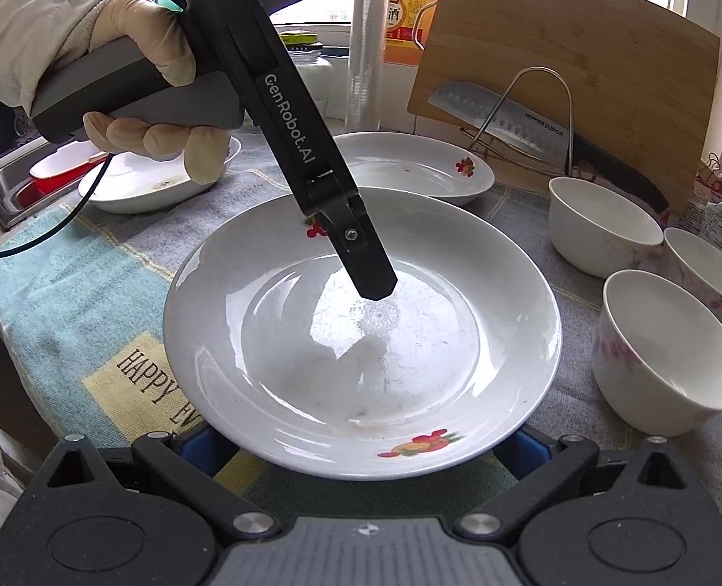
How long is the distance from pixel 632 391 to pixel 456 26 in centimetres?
44.3

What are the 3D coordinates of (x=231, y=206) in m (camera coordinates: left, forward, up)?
(0.117, 0.331, 0.080)

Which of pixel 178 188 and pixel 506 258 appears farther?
pixel 178 188

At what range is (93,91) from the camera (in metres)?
0.139

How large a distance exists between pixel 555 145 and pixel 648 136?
116 millimetres

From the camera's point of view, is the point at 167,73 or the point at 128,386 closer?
the point at 167,73

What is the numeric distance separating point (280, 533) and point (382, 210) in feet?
0.611

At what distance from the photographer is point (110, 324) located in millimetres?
211

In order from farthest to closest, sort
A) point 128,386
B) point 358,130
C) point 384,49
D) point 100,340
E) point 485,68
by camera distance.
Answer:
1. point 358,130
2. point 384,49
3. point 485,68
4. point 100,340
5. point 128,386

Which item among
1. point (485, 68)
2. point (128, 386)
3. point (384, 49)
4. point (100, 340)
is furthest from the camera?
point (384, 49)

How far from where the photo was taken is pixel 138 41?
4.95 inches

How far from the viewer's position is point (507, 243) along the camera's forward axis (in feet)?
0.612

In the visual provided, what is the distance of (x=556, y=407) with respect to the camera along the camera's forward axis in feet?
0.602

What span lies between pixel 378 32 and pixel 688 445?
21.10 inches

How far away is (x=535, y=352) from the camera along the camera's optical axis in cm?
14.2

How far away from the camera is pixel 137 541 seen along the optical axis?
1.69 inches

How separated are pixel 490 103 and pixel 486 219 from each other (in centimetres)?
15.8

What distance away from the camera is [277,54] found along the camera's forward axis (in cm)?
11.5

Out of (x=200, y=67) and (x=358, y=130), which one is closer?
(x=200, y=67)

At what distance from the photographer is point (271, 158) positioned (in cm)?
42.5

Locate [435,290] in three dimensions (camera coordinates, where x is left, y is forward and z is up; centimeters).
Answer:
(-3.8, 19.6, 0.2)

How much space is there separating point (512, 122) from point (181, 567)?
18.00 inches

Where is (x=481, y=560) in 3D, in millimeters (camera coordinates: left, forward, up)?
(-17, 44, -38)
